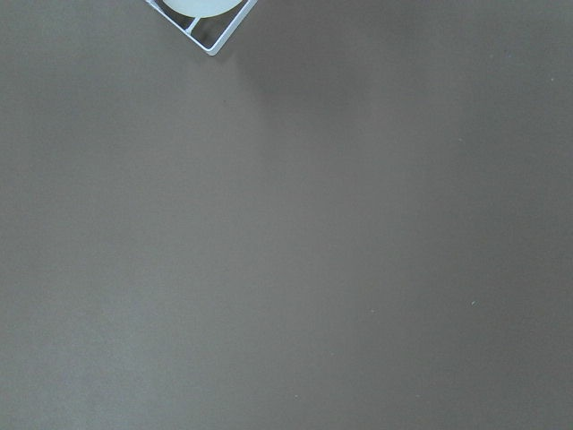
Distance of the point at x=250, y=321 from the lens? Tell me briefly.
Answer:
Estimated at 15.0 inches.
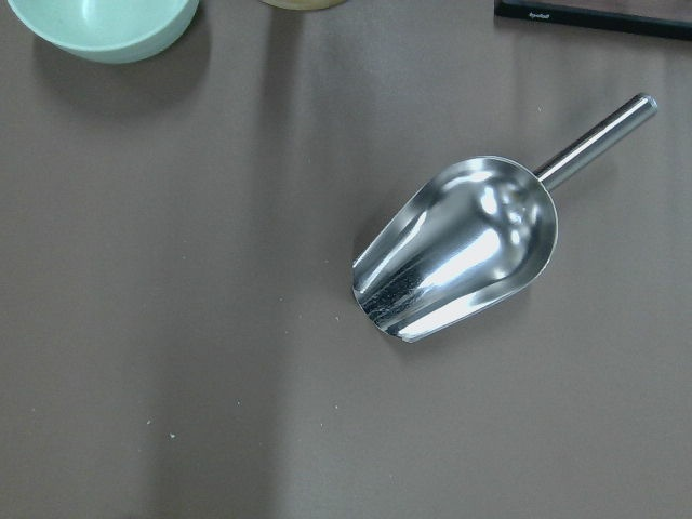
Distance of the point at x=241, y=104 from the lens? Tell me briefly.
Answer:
Estimated at 15.1 inches.
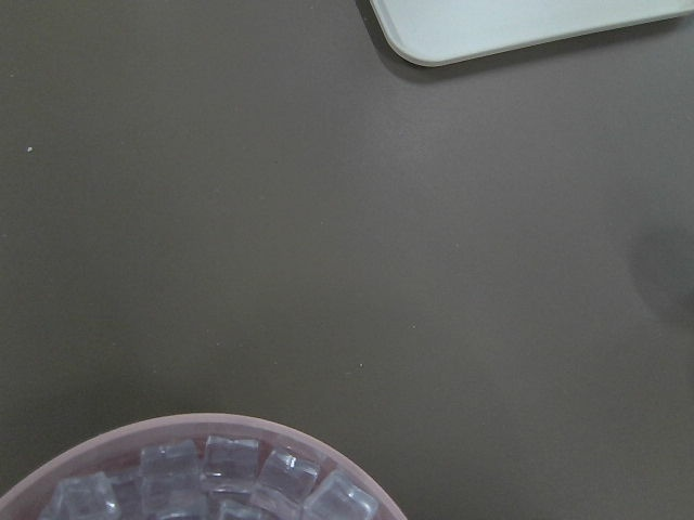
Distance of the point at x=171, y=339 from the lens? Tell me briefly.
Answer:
Estimated at 11.9 inches.
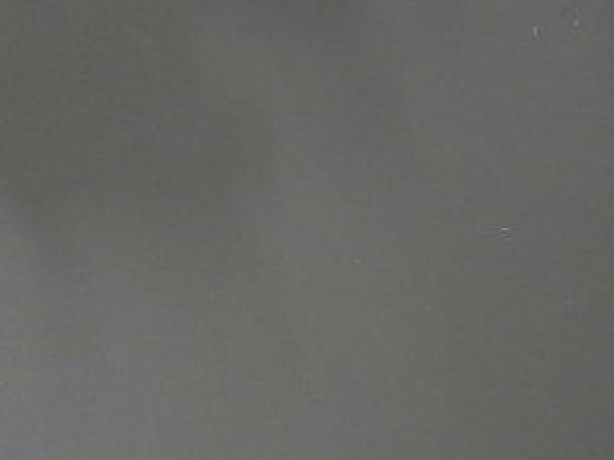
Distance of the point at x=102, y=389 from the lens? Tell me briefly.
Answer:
Estimated at 14.1 inches.
